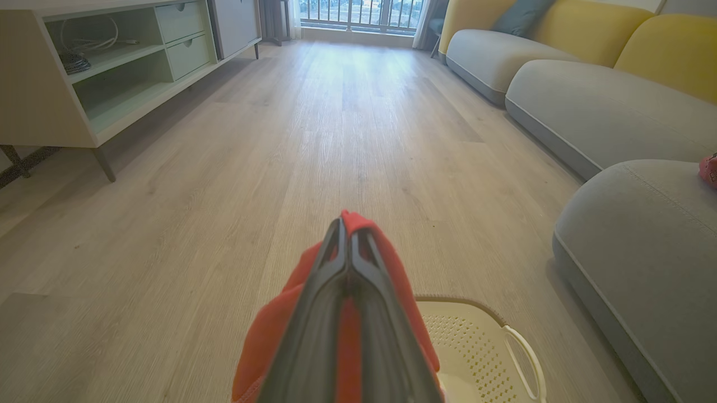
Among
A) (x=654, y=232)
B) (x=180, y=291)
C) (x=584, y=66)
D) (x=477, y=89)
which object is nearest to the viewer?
(x=654, y=232)

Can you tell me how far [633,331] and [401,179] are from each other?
29.46 inches

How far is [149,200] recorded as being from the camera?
2.872 ft

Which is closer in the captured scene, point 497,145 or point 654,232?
point 654,232

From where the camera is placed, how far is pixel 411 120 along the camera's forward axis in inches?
61.98

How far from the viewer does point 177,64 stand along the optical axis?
1216mm

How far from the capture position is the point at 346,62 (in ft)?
8.500

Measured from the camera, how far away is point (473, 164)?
3.964ft

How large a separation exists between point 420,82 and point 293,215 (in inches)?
71.43

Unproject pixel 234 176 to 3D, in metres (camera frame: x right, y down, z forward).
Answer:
(-0.447, -0.060, 1.011)

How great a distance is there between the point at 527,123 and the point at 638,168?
1052 millimetres

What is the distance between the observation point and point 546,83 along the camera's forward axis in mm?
1340

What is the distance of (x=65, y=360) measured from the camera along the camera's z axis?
49.6 cm

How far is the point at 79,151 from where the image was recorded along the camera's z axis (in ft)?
3.493

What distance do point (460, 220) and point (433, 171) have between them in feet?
0.971

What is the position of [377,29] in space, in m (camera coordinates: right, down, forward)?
(0.306, -2.236, 3.710)

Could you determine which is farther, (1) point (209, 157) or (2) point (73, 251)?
(1) point (209, 157)

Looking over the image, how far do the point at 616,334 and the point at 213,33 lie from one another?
80.90 inches

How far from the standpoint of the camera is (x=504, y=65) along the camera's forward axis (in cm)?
172.3

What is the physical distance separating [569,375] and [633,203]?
1.216 ft

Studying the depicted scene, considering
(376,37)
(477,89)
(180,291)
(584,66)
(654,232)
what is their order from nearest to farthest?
1. (654,232)
2. (180,291)
3. (584,66)
4. (477,89)
5. (376,37)

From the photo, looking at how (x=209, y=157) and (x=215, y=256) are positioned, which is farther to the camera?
(x=209, y=157)

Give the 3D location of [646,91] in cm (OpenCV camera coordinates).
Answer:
(118.9, -41.0, 104.5)
